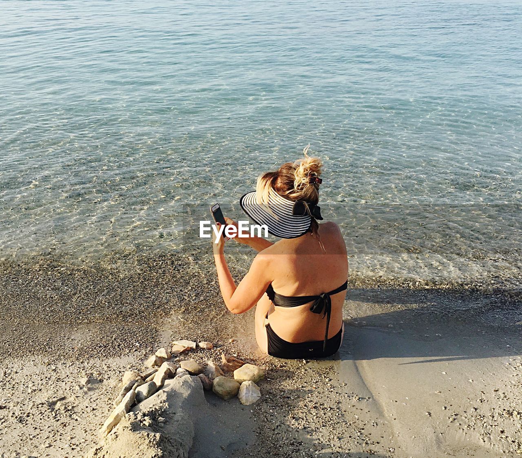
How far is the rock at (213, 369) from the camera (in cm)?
384.4
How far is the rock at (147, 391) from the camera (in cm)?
343.0
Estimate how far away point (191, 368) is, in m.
3.811
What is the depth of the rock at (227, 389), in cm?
361.5
